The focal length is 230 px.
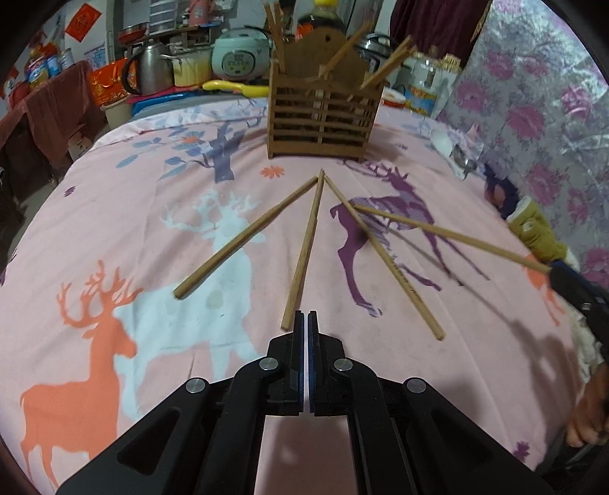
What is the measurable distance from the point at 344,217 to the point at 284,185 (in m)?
0.08

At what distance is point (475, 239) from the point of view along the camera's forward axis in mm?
241

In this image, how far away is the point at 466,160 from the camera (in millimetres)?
424

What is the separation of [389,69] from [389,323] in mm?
296

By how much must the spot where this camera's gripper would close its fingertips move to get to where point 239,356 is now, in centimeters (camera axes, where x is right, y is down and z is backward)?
(-4.2, 2.7, -0.5)

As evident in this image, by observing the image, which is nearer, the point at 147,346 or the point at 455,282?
the point at 147,346

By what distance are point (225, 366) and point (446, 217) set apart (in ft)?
0.98

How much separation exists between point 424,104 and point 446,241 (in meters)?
0.64

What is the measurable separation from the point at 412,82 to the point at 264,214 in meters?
0.75

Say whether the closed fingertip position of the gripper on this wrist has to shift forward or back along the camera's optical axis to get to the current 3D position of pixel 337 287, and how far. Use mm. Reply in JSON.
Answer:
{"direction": "forward", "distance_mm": 50}

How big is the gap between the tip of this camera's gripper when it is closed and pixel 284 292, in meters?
0.04

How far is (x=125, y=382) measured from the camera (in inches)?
4.11

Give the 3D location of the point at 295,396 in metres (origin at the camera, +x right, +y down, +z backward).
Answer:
(-0.003, 0.045, -0.068)

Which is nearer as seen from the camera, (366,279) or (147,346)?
(147,346)

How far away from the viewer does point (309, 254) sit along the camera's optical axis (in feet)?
0.65

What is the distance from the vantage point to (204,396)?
6.0 cm

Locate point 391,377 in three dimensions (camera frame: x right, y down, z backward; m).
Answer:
(0.059, 0.081, -0.139)

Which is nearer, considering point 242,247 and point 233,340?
point 233,340

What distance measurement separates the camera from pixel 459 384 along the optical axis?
0.14 metres

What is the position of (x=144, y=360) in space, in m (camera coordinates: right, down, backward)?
(-0.108, 0.068, -0.118)

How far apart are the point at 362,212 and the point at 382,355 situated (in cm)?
15.2

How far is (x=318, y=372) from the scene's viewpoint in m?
0.08

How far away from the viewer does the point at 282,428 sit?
0.11m

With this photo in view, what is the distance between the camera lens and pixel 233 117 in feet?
1.27

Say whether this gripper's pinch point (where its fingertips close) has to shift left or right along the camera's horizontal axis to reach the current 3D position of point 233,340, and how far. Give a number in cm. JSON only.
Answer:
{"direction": "left", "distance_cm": 4.7}

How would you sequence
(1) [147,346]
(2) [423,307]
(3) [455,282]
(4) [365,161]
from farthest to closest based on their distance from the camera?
(4) [365,161]
(3) [455,282]
(2) [423,307]
(1) [147,346]

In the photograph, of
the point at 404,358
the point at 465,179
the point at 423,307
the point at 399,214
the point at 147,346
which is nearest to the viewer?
the point at 147,346
